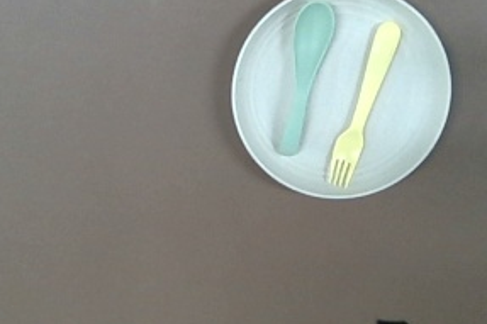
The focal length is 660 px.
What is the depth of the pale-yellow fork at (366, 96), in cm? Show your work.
Real size ≈ 16.1 cm
Edge pixels: (335, 185), (393, 22)
Size in pixels = √((393 - 335)² + (185 - 22)²) = 173 px
Distance from the camera = focal length × real size / size in pixels = 660 × 16.1 / 173 = 61.4 cm
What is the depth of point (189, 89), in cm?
62.7
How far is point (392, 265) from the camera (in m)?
0.66
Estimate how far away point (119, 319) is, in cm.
67.5
